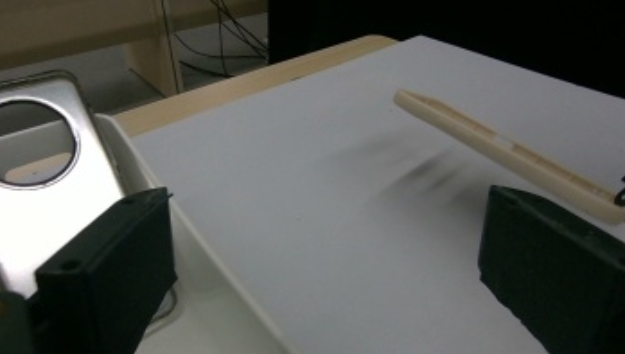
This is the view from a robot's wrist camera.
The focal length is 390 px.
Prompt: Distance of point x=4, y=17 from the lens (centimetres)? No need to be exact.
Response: Roughly 124 centimetres

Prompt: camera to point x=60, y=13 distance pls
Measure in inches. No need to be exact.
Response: Roughly 53 inches

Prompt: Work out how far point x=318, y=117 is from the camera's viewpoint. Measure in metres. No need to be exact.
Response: Roughly 0.44 metres

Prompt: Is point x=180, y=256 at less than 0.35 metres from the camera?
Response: Yes

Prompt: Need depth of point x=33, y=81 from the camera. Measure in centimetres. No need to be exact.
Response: Roughly 23 centimetres

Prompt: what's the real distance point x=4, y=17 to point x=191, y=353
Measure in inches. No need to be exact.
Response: Roughly 60 inches

